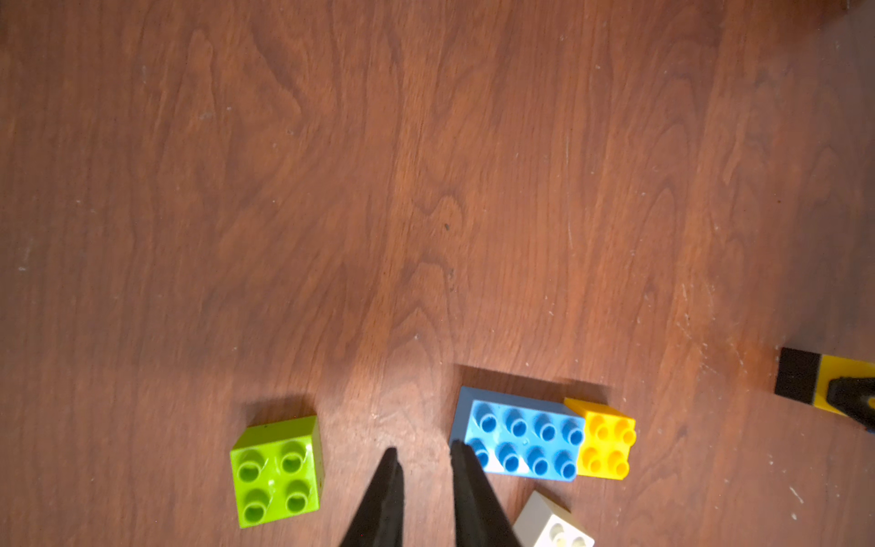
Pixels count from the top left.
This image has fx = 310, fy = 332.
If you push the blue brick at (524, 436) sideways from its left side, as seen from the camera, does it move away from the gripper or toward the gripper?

Away from the gripper

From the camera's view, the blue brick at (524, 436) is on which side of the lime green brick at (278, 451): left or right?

Right

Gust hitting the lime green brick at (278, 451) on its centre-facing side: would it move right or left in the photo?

Left

